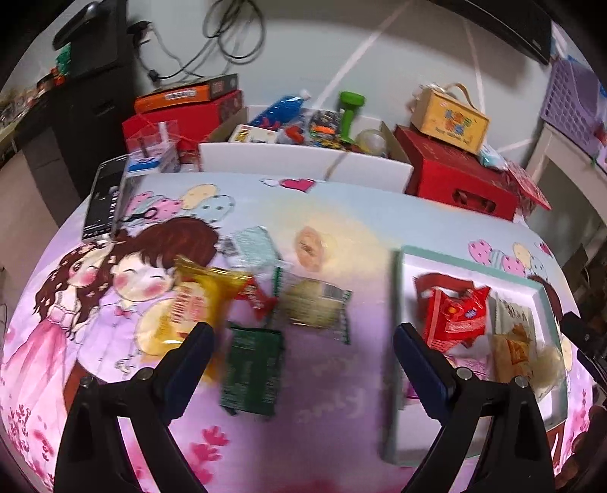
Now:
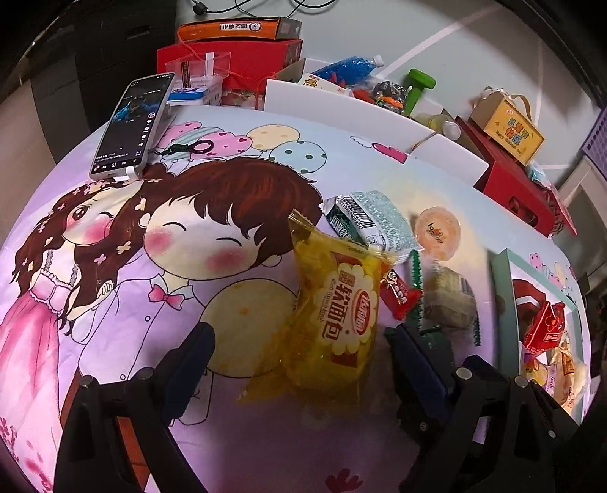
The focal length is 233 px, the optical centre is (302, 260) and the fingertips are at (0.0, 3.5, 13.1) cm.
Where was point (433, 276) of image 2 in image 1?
[291, 286]
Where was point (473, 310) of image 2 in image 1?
[337, 312]
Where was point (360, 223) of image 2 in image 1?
[229, 254]
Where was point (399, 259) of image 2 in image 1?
[261, 275]
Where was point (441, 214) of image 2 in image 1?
[308, 232]
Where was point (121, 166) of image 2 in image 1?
[100, 233]
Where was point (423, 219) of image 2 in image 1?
[298, 239]
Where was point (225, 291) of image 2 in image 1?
[152, 306]
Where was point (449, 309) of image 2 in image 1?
[302, 312]
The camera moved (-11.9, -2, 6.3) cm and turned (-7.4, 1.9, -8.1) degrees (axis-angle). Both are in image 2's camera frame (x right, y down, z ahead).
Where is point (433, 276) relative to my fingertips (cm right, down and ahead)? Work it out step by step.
Match in image 1: (291, 286)
Lens distortion: too large to triangulate
Depth ≈ 16.2 cm
Right of the camera ≈ 10.3 cm
Down from the camera ≈ 1.2 cm
From the fingertips = (right, down, depth) − fingertips = (10.3, 1.2, 16.2) − (0.0, 3.5, 13.1) = (10.3, -2.3, 3.1) cm
Between the fingers? no
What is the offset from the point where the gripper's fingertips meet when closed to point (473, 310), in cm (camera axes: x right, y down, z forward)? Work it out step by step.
Match in image 1: (337, 312)
Lens distortion: too large to triangulate
Depth ≈ 15.2 cm
Right of the camera ≈ 14.1 cm
Down from the camera ≈ 4.1 cm
From the fingertips = (right, down, depth) − fingertips = (14.1, 4.1, 15.2) − (0.0, 3.5, 13.1) = (14.1, 0.6, 2.1) cm
Between the fingers? no
